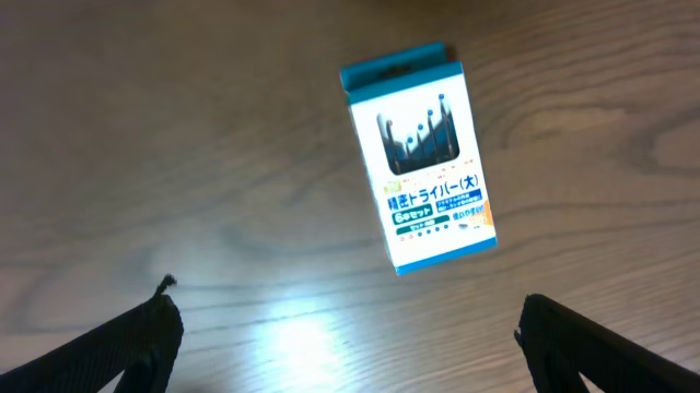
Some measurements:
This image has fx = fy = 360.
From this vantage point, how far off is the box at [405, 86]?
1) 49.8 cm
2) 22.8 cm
2)
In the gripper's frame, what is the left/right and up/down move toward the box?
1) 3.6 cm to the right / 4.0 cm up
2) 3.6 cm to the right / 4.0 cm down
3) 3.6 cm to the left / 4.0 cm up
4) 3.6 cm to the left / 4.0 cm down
1)
